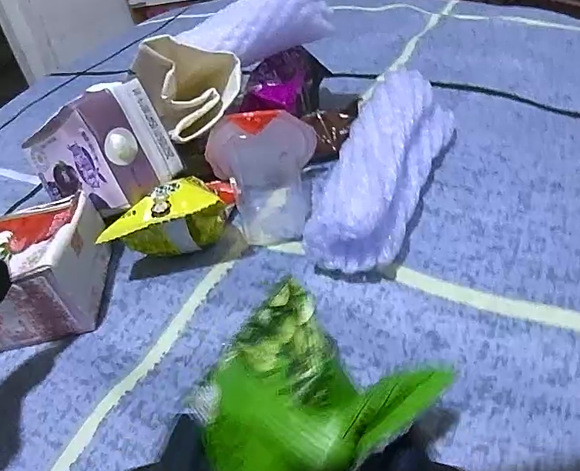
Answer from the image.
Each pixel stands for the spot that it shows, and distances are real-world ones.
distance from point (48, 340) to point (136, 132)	9.3 cm
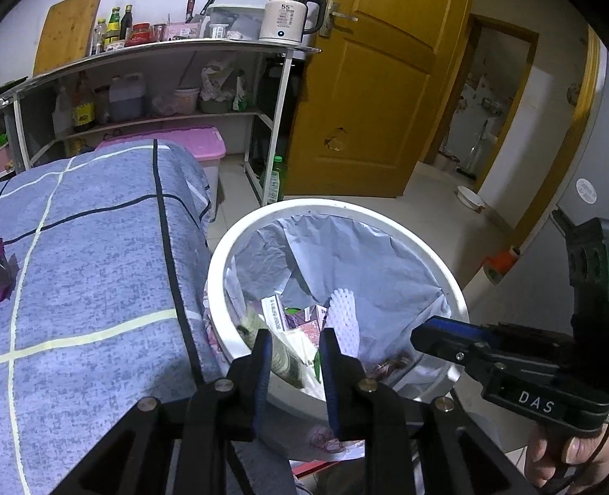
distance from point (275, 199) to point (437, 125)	203.7 cm
